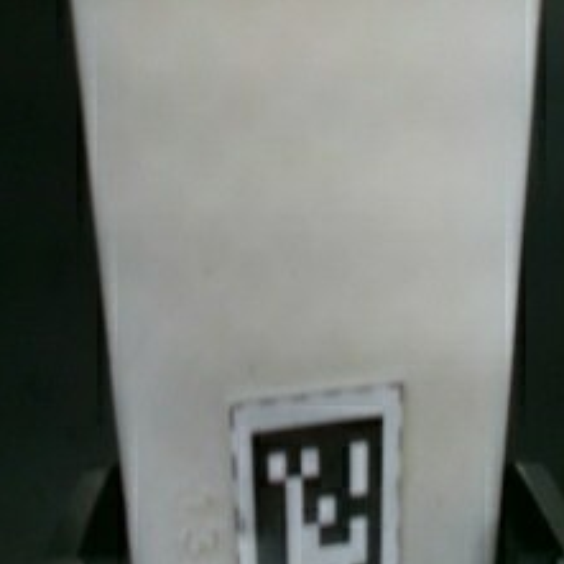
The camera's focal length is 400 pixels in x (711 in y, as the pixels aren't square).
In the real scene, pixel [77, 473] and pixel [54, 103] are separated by 11.8 cm, point to point.
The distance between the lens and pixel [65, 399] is 22.8 cm.
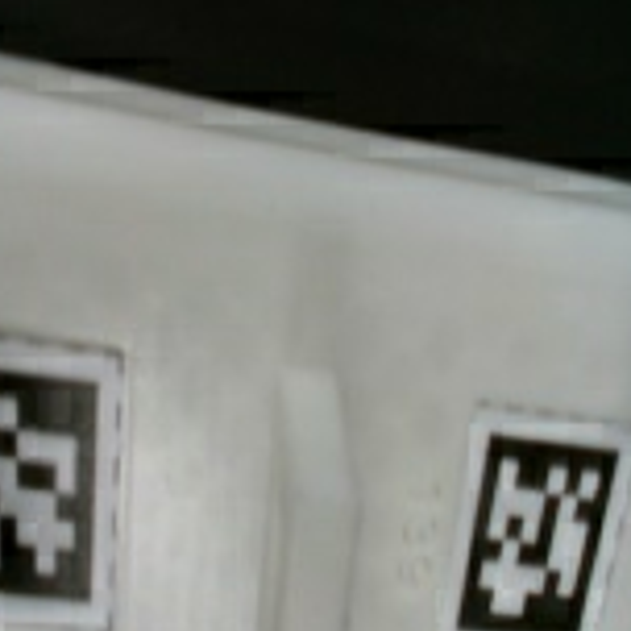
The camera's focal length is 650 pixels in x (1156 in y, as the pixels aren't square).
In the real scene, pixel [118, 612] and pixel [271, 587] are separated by 2.4 cm, point to point.
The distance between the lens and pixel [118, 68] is 8.7 cm.
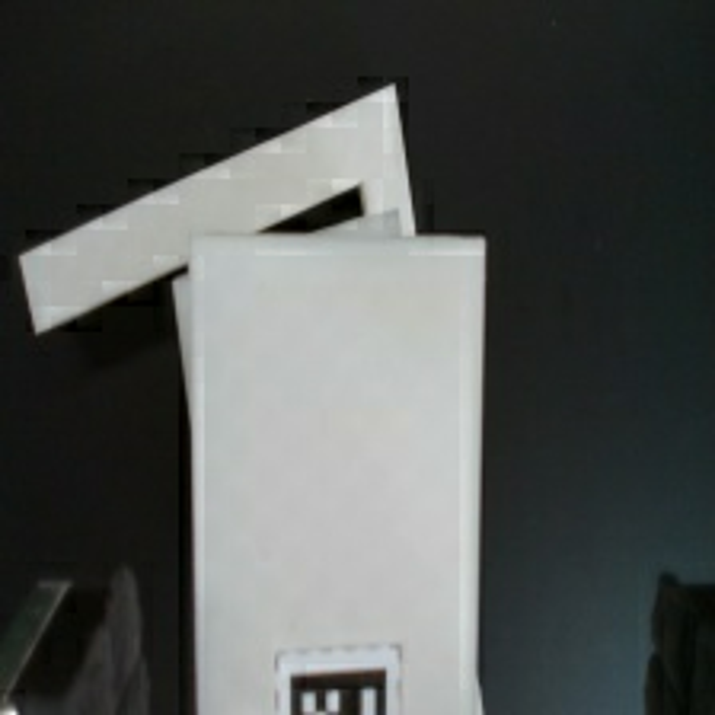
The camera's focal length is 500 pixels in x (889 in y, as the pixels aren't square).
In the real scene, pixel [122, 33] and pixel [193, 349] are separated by 19.0 cm, point to point.
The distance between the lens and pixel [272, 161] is 21.7 cm.
